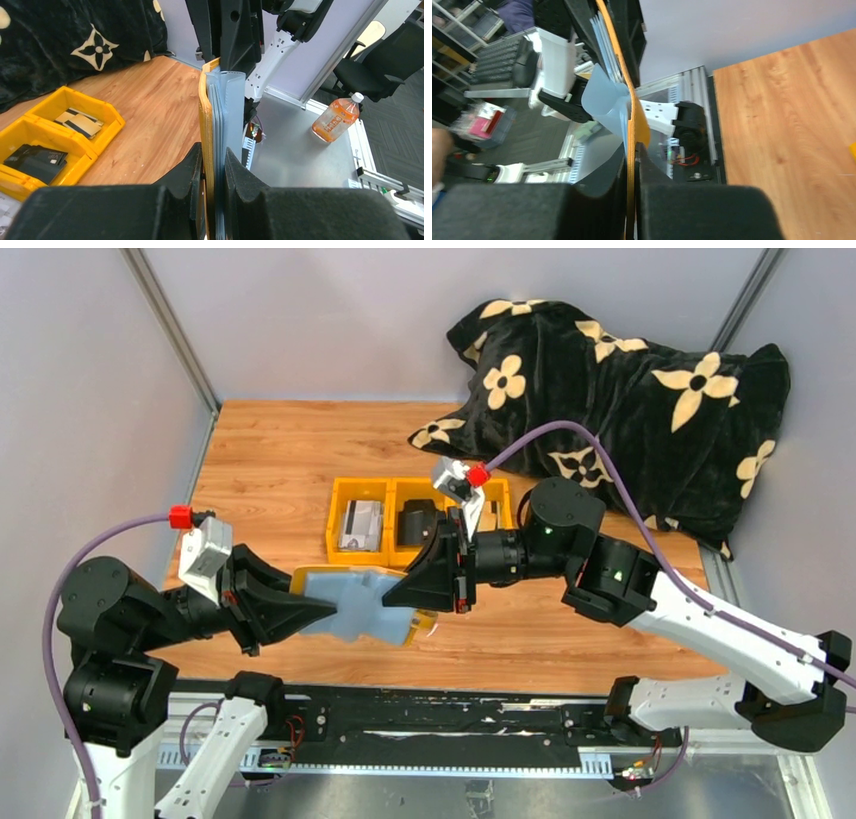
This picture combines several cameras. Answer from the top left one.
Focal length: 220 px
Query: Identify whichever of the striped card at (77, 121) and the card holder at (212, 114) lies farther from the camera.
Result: striped card
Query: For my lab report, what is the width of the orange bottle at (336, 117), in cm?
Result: 9.5
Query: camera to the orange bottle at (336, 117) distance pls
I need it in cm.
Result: 72.8
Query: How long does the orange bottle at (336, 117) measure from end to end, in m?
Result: 0.198
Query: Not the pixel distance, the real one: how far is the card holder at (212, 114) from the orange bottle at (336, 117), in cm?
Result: 73.9
